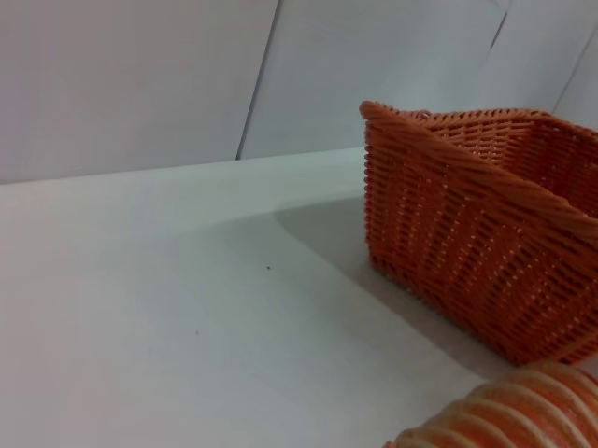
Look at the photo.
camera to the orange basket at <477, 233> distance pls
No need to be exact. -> About 33 centimeters
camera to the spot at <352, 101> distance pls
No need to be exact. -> About 57 centimeters
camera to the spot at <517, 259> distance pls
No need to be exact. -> About 32 centimeters
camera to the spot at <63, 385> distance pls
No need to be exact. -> About 25 centimeters
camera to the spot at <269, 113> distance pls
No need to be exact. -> About 50 centimeters
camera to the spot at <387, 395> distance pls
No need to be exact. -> About 31 centimeters
